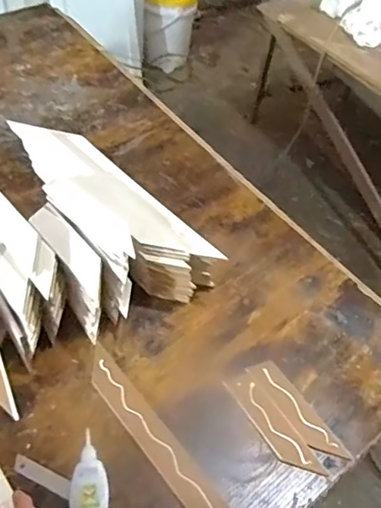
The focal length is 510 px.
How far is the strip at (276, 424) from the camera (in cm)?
64.3
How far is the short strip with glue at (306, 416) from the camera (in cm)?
65.9
